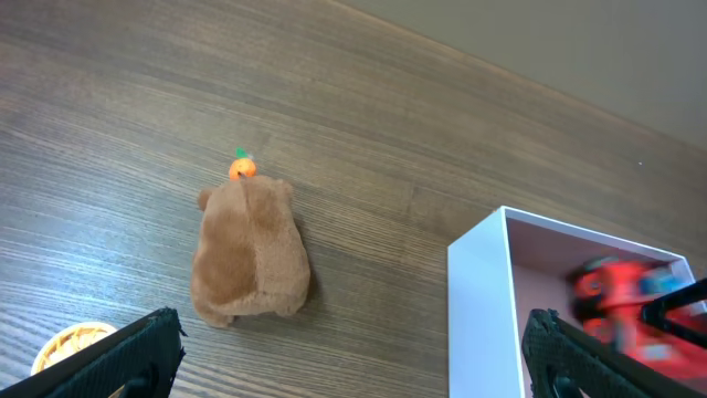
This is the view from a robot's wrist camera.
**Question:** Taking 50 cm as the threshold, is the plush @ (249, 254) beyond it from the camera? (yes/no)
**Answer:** no

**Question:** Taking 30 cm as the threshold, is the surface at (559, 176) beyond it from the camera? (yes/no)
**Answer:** yes

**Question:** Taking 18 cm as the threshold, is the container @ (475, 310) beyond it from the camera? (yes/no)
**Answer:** yes

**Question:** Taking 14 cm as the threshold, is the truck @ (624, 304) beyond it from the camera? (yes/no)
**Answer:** yes

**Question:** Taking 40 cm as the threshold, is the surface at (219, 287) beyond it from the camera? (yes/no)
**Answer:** no

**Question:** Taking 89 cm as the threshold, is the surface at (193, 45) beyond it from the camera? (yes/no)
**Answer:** no

